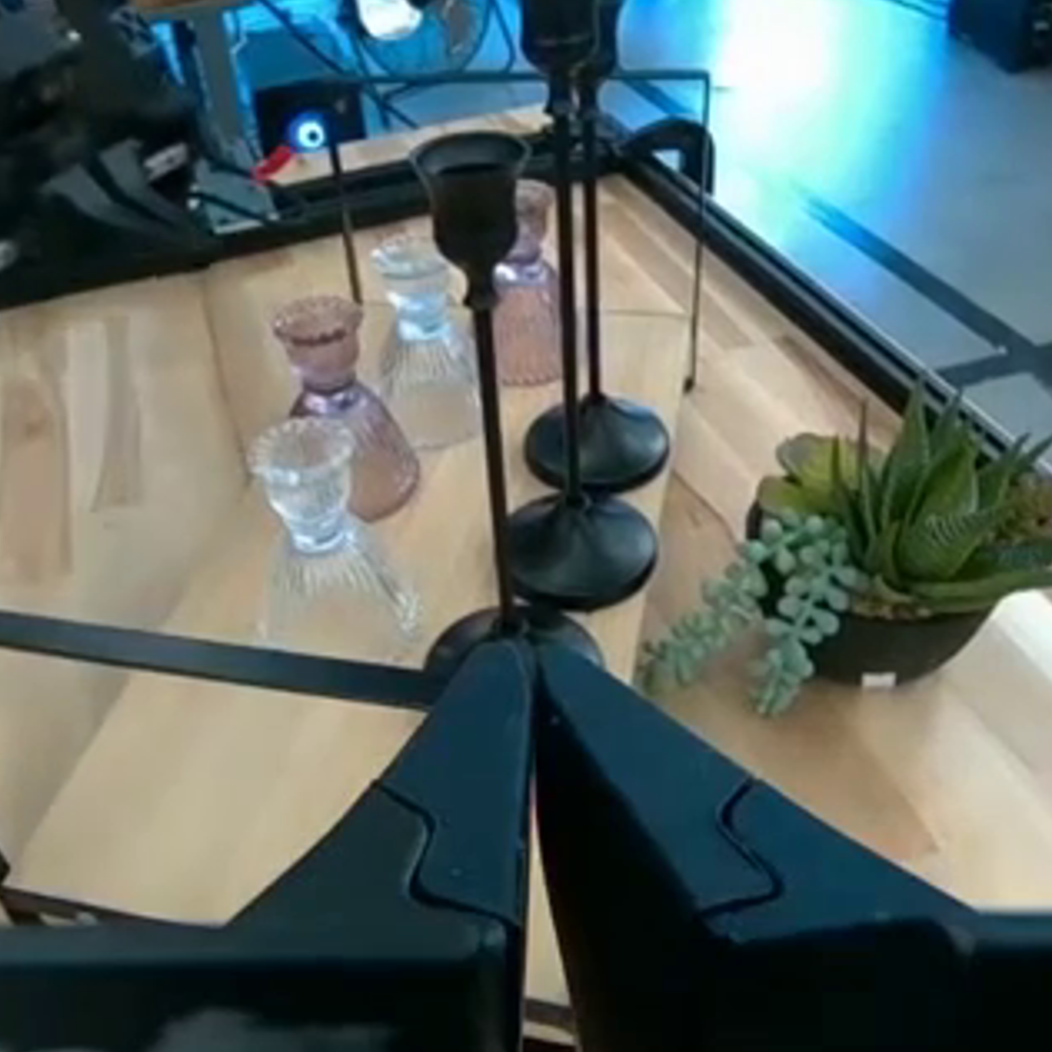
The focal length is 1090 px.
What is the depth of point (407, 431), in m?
0.54
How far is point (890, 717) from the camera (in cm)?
43.9
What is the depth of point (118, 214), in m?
0.51
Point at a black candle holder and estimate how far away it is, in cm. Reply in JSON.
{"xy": [467, 164], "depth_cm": 35.8}
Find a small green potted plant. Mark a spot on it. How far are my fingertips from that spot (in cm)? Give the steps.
Where the fingertips would meet: pixel (547, 712), depth ~ 10.9 cm
Small green potted plant: pixel (903, 530), depth ~ 39.2 cm
Forward = object depth - fingertip depth = 39.2 - 10.9 = 28.3 cm
Right of the fingertips ~ 15.7 cm
Down from the fingertips ~ -1.7 cm
Distance = sqrt(forward**2 + right**2 + down**2) = sqrt(28.3**2 + 15.7**2 + (-1.7)**2) = 32.4 cm
